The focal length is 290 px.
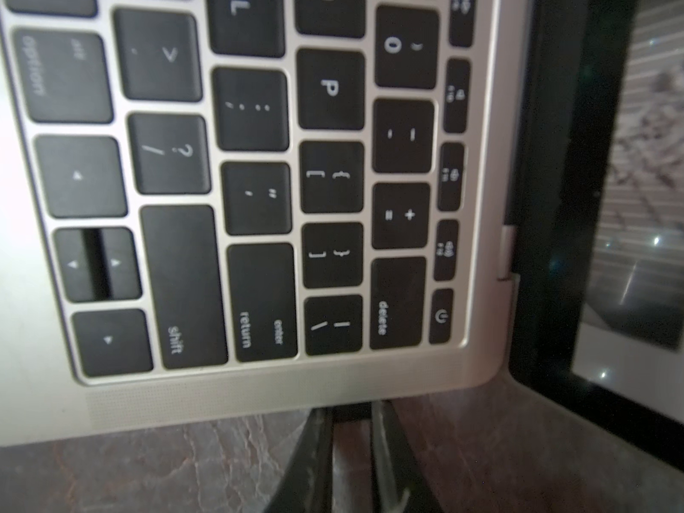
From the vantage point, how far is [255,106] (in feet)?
0.219

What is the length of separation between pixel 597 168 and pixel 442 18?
0.051 meters

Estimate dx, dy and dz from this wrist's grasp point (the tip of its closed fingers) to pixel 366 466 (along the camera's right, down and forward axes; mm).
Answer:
(6, 23, 10)

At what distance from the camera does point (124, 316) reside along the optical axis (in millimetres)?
73

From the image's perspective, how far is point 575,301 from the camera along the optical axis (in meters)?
0.075

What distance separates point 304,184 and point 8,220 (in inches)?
2.57

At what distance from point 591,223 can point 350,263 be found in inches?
2.42

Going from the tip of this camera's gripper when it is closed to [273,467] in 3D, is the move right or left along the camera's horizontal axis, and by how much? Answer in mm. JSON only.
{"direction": "left", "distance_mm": 26}

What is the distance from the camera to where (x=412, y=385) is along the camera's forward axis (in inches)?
3.55

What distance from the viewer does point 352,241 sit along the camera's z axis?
7.7 centimetres

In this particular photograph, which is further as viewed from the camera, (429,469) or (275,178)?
(429,469)

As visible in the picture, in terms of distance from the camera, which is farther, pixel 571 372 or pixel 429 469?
pixel 429 469

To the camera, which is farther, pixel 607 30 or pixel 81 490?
pixel 81 490

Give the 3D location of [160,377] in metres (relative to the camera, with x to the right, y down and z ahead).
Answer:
(-0.048, 0.030, 0.078)

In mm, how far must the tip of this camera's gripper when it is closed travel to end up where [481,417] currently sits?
52

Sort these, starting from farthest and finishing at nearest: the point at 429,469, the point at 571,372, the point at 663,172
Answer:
the point at 429,469
the point at 571,372
the point at 663,172

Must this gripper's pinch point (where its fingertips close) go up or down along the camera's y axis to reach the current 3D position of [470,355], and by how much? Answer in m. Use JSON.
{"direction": "up", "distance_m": 0.019}

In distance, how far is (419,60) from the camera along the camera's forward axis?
70 mm

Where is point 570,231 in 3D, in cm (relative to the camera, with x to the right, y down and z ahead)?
(6.0, -0.6, 7.4)

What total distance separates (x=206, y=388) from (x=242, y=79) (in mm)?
74

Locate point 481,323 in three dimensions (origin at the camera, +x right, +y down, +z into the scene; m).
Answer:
(0.043, 0.019, 0.089)

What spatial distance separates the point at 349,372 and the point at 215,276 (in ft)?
0.149

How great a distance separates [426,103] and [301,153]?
0.034m

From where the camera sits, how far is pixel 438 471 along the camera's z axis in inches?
4.40

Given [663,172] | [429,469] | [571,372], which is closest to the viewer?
[663,172]

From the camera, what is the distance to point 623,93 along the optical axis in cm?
6.2

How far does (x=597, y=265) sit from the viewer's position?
7.0 centimetres
